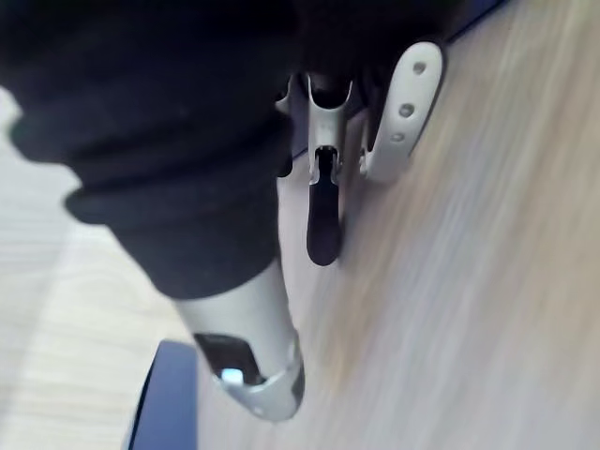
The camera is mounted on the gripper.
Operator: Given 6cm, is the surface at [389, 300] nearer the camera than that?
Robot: no
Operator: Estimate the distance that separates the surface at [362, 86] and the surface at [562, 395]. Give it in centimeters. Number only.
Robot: 10.8
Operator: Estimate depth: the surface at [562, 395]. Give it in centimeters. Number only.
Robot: 5.1
